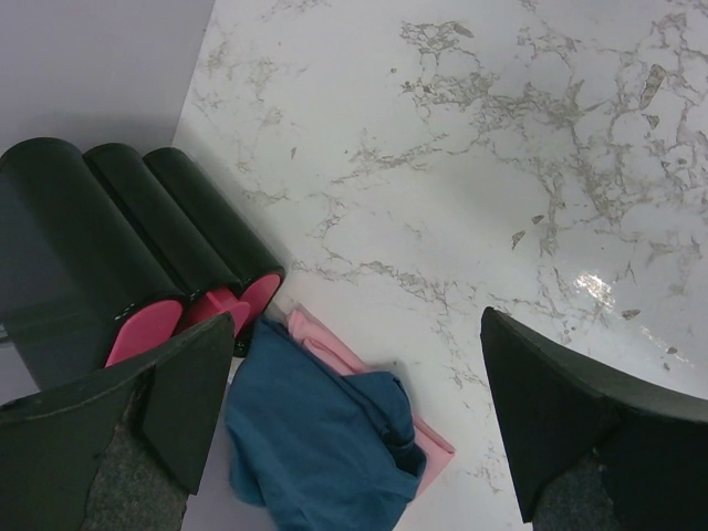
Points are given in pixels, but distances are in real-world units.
How long would a straight line from pixel (278, 56) to pixel (147, 21) be? About 12.8 cm
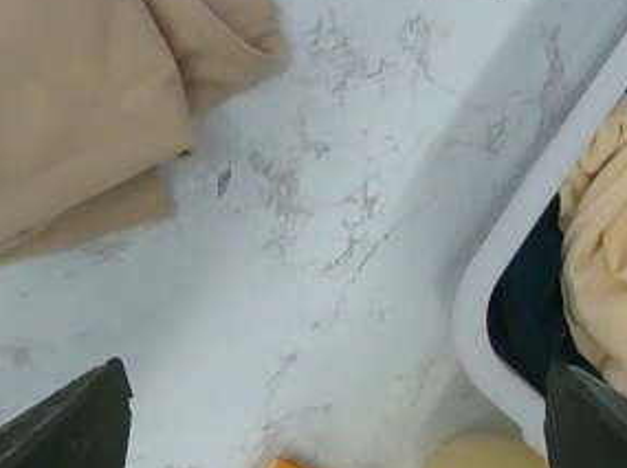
How long would a straight line from pixel (177, 216) to pixel (317, 260) be? About 7.1 cm
